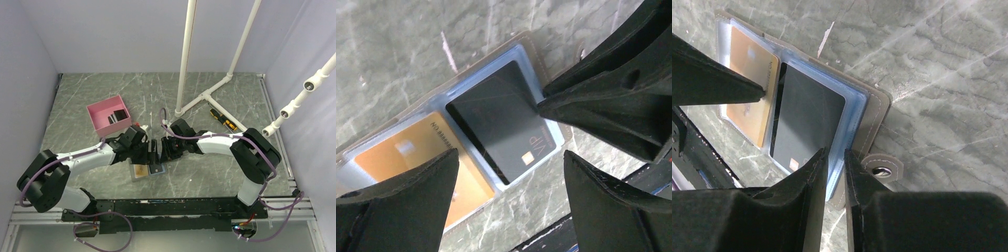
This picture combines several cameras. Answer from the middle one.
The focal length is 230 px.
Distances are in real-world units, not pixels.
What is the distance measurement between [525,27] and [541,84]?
0.043m

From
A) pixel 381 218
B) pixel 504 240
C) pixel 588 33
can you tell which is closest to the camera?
pixel 381 218

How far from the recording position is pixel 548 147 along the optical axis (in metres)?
0.187

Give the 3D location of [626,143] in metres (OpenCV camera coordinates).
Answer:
(0.074, 0.011, 0.132)

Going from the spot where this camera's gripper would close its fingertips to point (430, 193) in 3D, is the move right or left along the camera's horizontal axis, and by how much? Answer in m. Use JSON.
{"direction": "left", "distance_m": 0.038}

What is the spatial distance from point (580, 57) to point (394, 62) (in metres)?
0.132

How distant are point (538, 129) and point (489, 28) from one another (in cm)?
8.0

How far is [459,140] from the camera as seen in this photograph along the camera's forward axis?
156 millimetres

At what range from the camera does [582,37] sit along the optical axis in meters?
0.170

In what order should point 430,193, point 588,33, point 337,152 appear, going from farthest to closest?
point 588,33 → point 337,152 → point 430,193

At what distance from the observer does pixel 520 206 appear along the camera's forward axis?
0.218m

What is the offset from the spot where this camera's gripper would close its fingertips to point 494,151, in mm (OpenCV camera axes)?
(-11, 0, 18)

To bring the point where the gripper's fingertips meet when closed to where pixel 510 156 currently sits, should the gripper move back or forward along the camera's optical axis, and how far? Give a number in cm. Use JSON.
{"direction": "forward", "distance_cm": 2.5}

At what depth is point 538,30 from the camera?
0.154m

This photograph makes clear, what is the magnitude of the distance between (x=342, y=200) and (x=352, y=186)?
9.3 centimetres

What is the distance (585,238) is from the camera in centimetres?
9.7

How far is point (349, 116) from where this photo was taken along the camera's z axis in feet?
0.432

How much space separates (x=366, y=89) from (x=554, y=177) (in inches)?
6.76

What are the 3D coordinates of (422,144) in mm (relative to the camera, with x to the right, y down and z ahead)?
(-52, 12, 151)

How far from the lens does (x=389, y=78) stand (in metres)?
0.132

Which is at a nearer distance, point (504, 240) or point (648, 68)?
point (648, 68)

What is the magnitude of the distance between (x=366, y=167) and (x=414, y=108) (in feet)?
0.156

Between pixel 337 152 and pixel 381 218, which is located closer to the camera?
pixel 381 218

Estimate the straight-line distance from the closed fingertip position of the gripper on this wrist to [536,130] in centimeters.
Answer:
3.6

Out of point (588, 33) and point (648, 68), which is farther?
point (588, 33)

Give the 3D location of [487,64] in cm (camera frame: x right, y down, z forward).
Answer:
(-1.1, -4.0, 15.0)

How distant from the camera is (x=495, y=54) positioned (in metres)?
0.150
